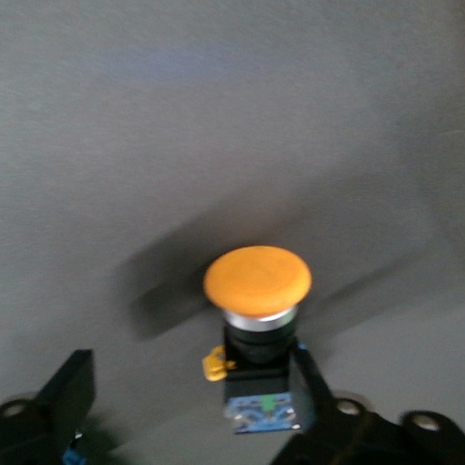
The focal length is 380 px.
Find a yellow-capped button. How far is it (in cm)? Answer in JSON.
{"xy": [257, 281], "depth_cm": 13.8}
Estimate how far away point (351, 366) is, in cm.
18.7
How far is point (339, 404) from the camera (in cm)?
11.0
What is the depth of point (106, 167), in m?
0.141
